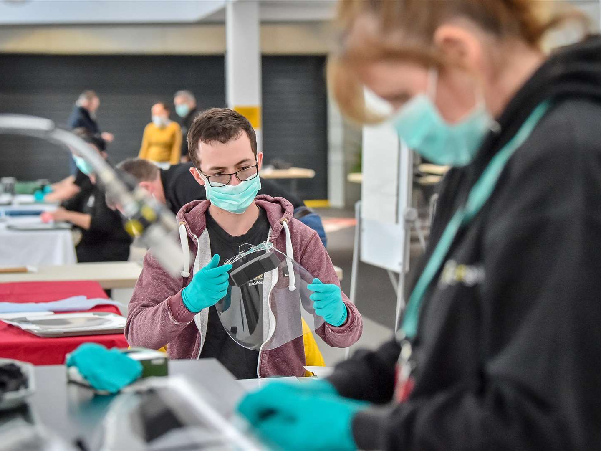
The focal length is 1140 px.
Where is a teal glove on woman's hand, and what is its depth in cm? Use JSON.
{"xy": [301, 418], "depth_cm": 196.3}
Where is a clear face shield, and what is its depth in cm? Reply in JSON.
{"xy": [267, 300], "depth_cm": 293.3}
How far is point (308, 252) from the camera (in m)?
3.144
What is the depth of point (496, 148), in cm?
197.7
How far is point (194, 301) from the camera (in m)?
2.874
